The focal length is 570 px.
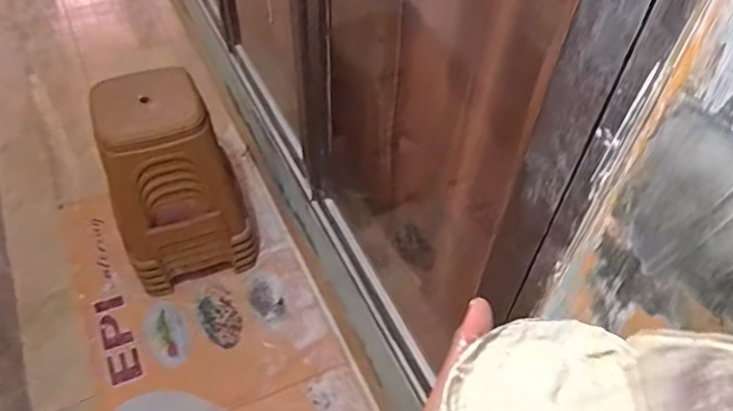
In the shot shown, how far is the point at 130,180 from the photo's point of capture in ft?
4.788

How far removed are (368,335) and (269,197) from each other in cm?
65.8

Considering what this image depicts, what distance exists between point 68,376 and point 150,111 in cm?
75.4

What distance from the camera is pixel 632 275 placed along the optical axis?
517 millimetres

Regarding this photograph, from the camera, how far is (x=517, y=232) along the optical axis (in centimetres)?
70.1

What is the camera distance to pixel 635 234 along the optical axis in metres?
0.500

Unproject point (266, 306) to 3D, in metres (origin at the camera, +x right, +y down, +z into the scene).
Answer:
(-0.305, 0.310, 1.741)

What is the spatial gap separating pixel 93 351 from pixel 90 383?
0.096 metres

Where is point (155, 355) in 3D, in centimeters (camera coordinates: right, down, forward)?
(-59.8, 42.7, 161.1)

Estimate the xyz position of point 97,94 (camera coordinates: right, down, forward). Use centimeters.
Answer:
(-69.0, -28.4, 149.7)

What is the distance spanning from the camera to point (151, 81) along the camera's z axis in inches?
58.71

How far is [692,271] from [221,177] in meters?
1.322

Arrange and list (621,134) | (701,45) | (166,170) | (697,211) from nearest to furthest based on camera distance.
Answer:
(701,45) → (697,211) → (621,134) → (166,170)

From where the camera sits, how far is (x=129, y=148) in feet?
4.642

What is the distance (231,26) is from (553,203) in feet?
5.021

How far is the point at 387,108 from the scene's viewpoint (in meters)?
1.451

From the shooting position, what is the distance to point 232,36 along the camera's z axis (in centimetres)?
188.0

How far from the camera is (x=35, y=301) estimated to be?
1679 mm

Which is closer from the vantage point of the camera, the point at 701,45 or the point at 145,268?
the point at 701,45

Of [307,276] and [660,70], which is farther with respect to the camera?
[307,276]

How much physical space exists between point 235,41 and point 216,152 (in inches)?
19.61

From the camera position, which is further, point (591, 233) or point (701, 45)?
point (591, 233)

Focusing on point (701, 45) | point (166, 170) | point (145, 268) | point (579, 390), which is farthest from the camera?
point (145, 268)
